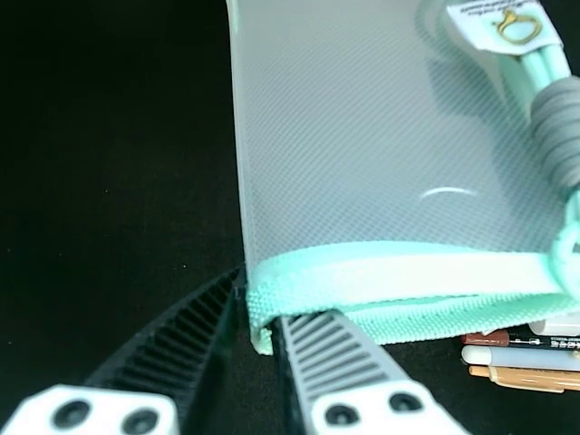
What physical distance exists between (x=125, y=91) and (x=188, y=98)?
0.125 ft

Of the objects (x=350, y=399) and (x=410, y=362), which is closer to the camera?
(x=350, y=399)

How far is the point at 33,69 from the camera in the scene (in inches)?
9.55

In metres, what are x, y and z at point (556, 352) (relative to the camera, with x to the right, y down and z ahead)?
(0.155, 0.075, 0.237)

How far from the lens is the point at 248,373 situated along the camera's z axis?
26.2cm

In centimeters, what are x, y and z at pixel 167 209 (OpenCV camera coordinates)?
(-7.5, -0.7, 24.9)

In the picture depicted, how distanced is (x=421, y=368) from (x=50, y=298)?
0.237 meters

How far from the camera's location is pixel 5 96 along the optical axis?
24.6 centimetres

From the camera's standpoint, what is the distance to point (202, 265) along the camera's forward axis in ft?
0.829

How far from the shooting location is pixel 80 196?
25.2 centimetres

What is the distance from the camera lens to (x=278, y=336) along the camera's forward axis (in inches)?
4.19

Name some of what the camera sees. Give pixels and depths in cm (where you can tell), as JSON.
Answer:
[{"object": "pens", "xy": [525, 358], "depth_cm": 23.8}, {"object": "pouch", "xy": [381, 154]}]

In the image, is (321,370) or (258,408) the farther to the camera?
(258,408)

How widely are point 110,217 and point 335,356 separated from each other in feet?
0.667

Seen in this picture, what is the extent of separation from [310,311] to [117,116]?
0.634 ft

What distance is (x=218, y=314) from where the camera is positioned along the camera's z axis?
114mm

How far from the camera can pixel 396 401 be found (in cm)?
7.6
